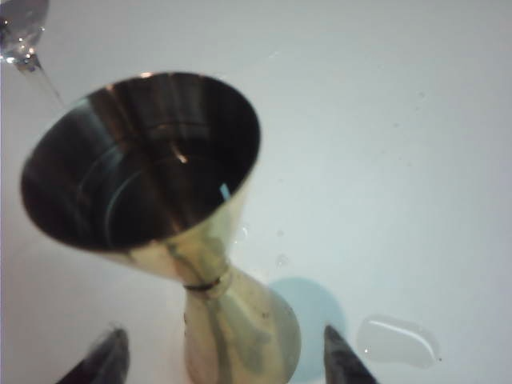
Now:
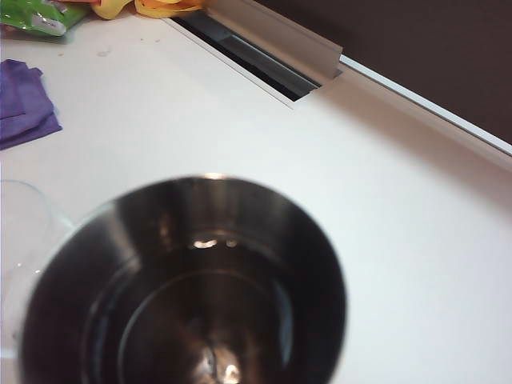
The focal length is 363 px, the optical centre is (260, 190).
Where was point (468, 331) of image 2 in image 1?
out of view
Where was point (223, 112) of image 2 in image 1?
out of view
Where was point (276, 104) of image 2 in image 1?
out of view
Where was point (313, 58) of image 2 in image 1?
out of view
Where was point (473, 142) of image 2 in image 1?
out of view
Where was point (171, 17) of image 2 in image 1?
out of view
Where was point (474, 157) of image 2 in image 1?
out of view
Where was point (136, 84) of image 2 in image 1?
out of view
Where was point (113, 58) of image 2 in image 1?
out of view
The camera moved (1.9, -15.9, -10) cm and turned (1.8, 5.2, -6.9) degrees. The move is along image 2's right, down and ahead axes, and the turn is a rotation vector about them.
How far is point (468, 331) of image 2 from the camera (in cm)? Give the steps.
In image 1: out of view, so can't triangulate
Depth ~ 34.6 cm
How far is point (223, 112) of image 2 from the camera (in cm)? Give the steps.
In image 1: out of view, so can't triangulate
Depth ~ 54.2 cm
